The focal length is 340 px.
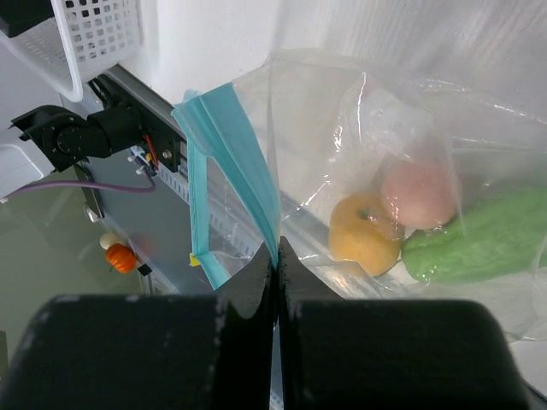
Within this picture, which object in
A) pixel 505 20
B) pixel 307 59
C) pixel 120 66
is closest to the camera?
pixel 505 20

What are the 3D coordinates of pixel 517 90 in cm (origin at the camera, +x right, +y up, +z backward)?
(14.5, 6.4, -20.0)

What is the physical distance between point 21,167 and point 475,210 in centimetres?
47.9

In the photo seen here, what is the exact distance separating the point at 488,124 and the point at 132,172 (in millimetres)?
580

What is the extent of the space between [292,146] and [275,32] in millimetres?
108

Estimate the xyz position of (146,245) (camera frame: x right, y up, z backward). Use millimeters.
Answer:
(-298, -107, -780)

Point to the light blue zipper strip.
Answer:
(240,163)

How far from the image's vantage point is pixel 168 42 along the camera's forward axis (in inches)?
15.54

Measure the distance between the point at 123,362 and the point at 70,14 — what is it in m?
0.417

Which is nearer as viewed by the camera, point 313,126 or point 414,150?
point 414,150

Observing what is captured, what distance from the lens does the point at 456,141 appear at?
0.237 m

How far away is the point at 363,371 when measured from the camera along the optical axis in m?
0.032

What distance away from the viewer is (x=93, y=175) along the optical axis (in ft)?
2.641

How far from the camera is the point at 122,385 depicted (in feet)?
0.103

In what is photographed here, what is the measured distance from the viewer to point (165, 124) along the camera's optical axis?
450 millimetres

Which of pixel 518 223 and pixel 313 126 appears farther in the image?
pixel 313 126

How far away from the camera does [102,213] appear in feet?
2.890

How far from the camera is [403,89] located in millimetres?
247
